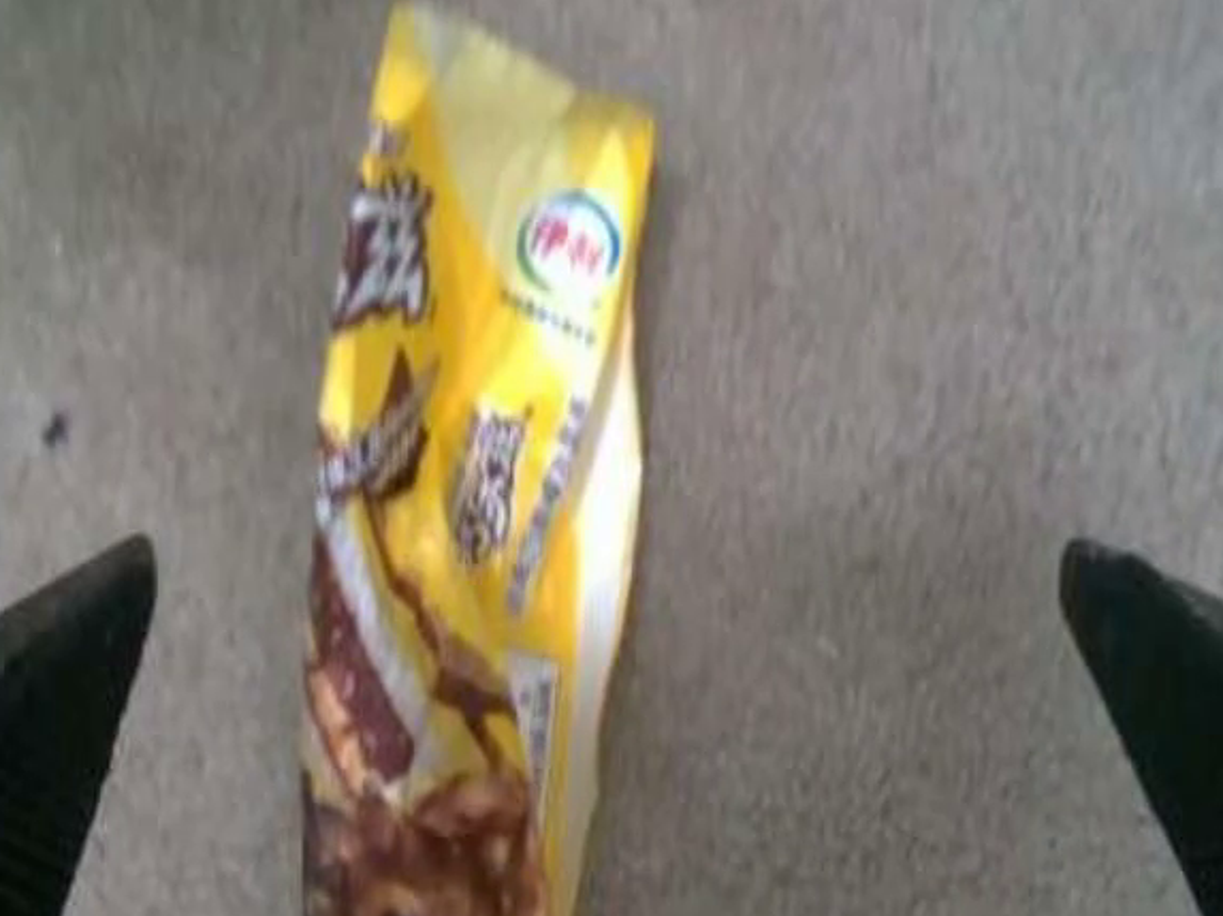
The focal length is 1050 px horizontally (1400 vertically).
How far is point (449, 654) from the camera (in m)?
0.199
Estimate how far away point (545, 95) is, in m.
0.220
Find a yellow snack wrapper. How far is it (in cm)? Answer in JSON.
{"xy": [462, 590], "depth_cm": 20.7}
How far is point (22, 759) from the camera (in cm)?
9.2
